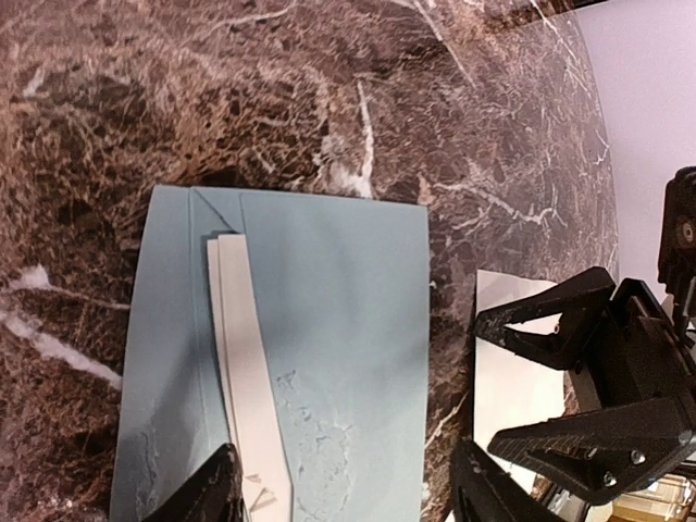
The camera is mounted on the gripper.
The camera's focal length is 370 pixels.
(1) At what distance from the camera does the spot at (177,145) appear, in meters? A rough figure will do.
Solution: 0.10 m
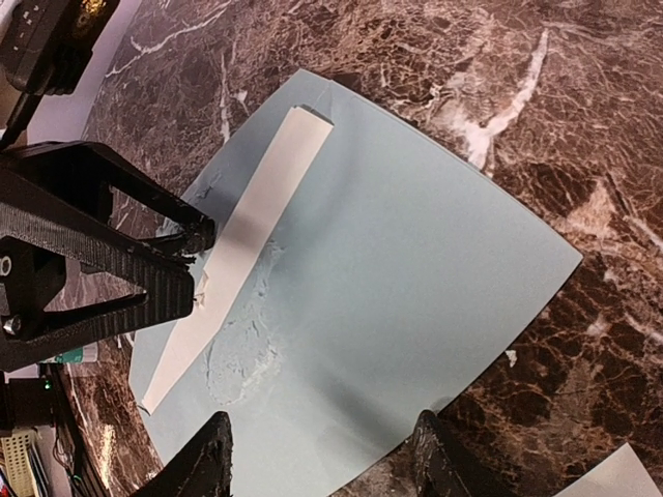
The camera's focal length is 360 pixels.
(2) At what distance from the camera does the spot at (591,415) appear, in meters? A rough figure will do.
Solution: 0.07 m
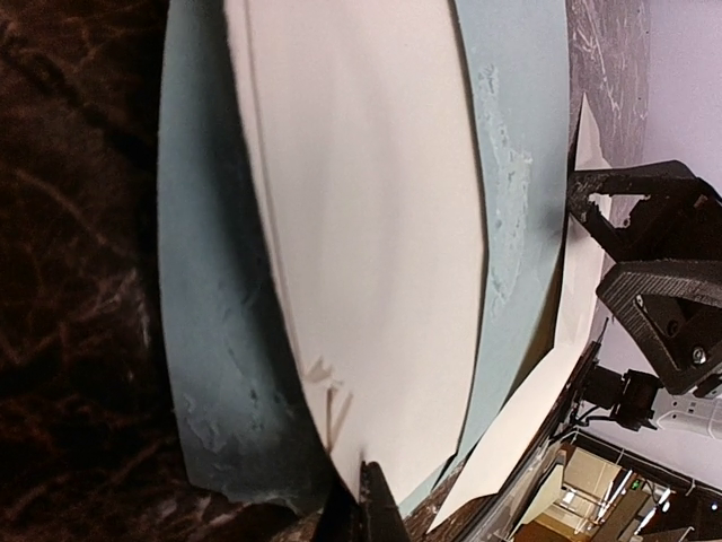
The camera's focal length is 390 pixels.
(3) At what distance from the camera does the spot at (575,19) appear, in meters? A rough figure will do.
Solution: 0.13 m
